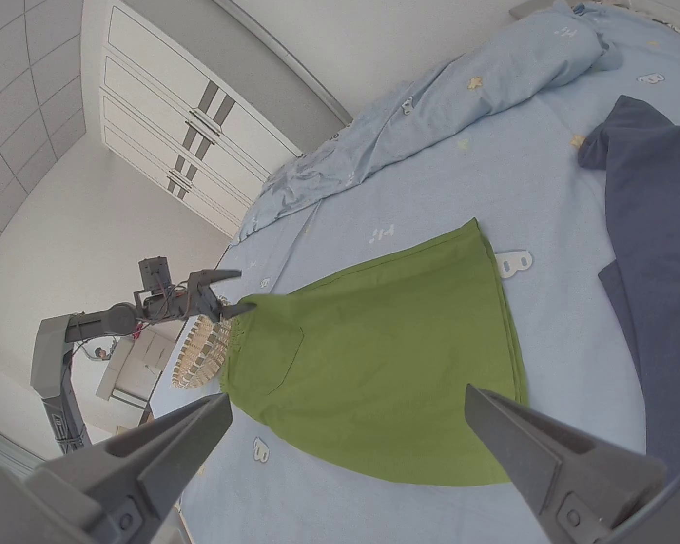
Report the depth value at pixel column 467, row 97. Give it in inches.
About 15.9 in.
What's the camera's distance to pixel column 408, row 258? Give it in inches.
About 13.6 in.
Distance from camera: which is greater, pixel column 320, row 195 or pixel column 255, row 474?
Pixel column 320, row 195.
